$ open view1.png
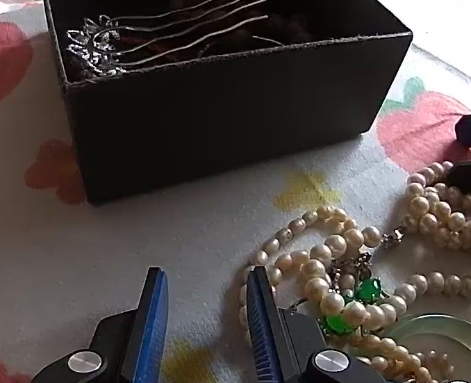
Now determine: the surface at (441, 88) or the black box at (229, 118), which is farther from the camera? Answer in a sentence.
For the surface at (441, 88) versus the black box at (229, 118), the deeper object is the surface at (441, 88).
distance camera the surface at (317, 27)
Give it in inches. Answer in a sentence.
Relative to the camera, the surface at (317, 27) sits at a depth of 7.5 inches.
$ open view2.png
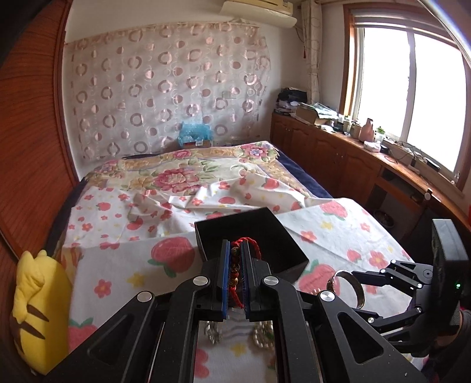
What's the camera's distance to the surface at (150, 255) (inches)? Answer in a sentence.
Judging by eye, the surface at (150, 255) is 10.8 inches from the camera.
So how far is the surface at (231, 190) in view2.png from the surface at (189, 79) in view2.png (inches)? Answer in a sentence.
The surface at (231, 190) in view2.png and the surface at (189, 79) in view2.png are 56.2 inches apart.
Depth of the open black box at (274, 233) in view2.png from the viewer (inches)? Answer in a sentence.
The range from the camera to the open black box at (274, 233) in view2.png is 11.4 inches.
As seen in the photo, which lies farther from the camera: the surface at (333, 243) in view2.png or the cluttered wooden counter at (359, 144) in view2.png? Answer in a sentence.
Given the surface at (333, 243) in view2.png and the cluttered wooden counter at (359, 144) in view2.png, the farther one from the lens is the cluttered wooden counter at (359, 144) in view2.png.
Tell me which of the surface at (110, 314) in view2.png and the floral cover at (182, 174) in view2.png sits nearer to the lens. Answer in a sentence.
Of the surface at (110, 314) in view2.png and the floral cover at (182, 174) in view2.png, nearest the camera position is the surface at (110, 314) in view2.png.
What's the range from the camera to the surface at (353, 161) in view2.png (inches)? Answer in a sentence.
The surface at (353, 161) in view2.png appears at a camera distance of 47.3 inches.
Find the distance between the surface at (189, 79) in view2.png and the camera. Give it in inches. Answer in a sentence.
The surface at (189, 79) in view2.png is at a depth of 60.6 inches.
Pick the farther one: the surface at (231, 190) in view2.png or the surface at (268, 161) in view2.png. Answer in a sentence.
Ranking the surface at (231, 190) in view2.png and the surface at (268, 161) in view2.png by depth, the farther comes out as the surface at (268, 161) in view2.png.
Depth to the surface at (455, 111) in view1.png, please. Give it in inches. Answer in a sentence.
Seen from the camera, the surface at (455, 111) in view1.png lies at a depth of 8.4 inches.
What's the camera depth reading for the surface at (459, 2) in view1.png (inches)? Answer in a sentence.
The surface at (459, 2) in view1.png appears at a camera distance of 12.3 inches.
